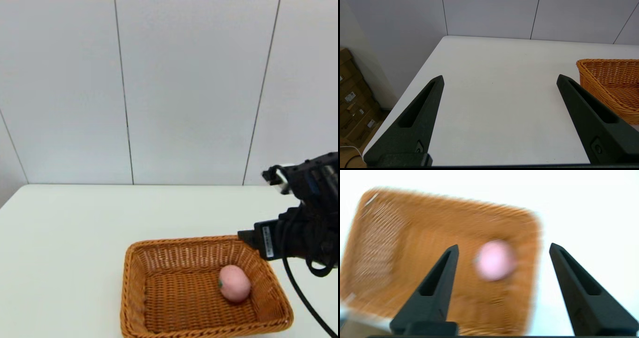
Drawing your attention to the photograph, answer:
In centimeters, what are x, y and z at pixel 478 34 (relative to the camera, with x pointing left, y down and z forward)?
(6.2, -24.4, 70.9)

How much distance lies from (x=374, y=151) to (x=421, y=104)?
0.110 ft

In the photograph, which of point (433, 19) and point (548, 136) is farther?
point (433, 19)

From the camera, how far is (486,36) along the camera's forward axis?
718 millimetres

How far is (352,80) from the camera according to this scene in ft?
2.520

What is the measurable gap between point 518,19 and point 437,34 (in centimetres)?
37.2

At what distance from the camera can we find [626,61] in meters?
0.428

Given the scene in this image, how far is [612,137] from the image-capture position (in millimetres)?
68

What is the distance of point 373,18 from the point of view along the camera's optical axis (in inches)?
25.22

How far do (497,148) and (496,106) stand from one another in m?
0.113

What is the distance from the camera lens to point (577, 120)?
97 millimetres

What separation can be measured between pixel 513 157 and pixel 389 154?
273mm

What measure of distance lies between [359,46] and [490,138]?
810mm

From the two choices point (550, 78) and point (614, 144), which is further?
point (550, 78)

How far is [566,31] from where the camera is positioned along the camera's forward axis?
71.1 centimetres

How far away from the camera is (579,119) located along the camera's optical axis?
0.311 feet

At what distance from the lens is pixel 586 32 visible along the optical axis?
0.714 meters

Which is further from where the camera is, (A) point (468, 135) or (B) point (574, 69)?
(B) point (574, 69)

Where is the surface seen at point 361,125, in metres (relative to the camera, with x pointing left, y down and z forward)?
(0.723, 0.217, 0.827)

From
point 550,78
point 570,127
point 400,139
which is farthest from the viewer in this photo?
point 550,78

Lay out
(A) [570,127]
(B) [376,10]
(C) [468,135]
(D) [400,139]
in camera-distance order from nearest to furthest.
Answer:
(D) [400,139] < (C) [468,135] < (A) [570,127] < (B) [376,10]

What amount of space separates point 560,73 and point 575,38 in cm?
32.5

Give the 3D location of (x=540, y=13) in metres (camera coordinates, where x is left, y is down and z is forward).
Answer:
(-0.213, -0.317, 0.655)
